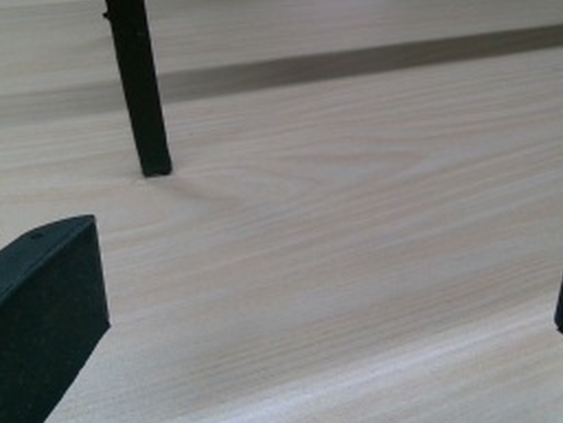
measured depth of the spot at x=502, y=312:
164 millimeters.
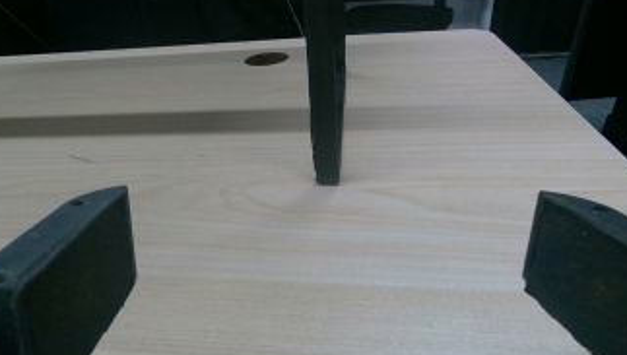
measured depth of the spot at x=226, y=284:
214 millimeters.
